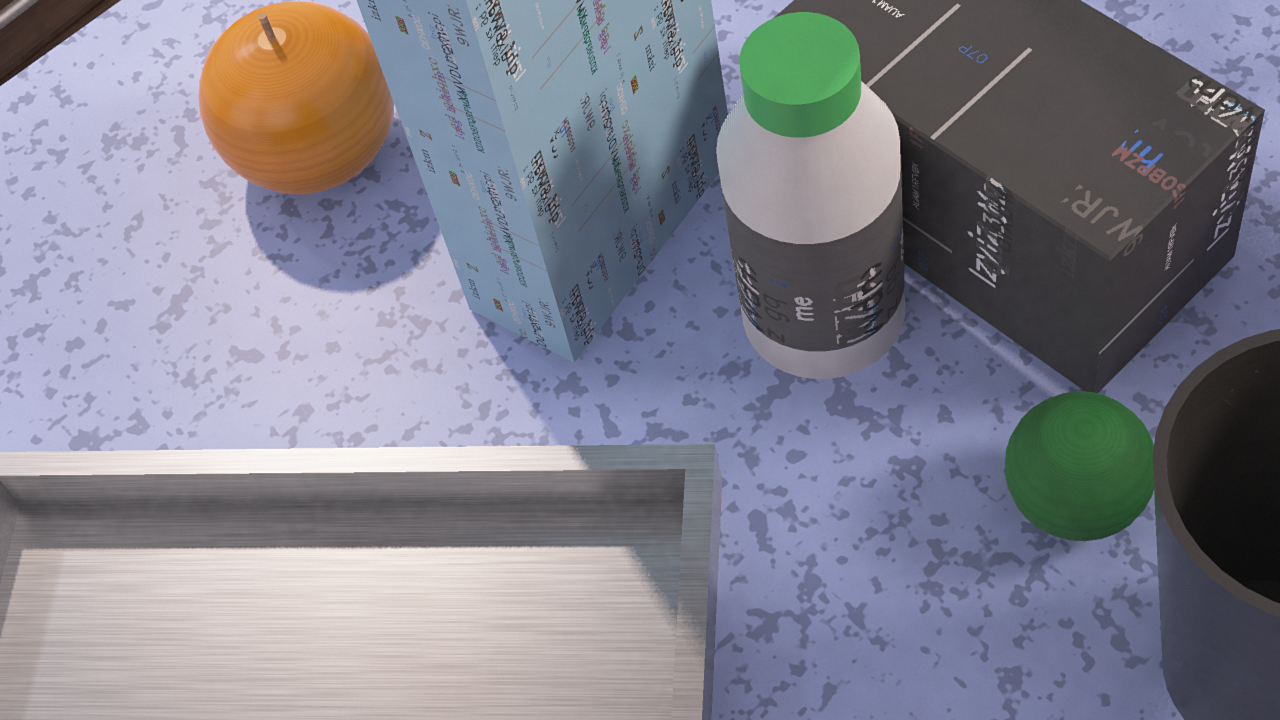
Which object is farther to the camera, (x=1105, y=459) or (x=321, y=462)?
(x=321, y=462)

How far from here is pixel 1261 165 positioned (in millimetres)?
596

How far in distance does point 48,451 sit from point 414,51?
17.4 cm

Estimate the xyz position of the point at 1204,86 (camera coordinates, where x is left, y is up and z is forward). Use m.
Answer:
(-0.150, 0.073, 0.529)

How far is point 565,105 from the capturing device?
519mm

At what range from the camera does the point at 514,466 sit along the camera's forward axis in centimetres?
55.0

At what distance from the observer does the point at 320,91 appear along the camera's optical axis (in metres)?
0.597

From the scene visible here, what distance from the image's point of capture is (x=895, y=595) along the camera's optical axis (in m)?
0.537

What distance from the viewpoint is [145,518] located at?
0.578 meters

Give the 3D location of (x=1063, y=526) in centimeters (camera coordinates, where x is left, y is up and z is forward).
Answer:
(-11.0, -4.3, 51.7)

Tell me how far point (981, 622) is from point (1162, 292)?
10.6 cm

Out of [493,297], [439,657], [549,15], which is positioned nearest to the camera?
[549,15]

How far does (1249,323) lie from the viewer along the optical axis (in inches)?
22.36

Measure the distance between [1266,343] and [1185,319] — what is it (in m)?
0.129

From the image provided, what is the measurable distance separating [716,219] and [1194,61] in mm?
158

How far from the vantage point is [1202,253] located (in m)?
0.556

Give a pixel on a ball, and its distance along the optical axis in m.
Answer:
[1080,466], 0.509 m
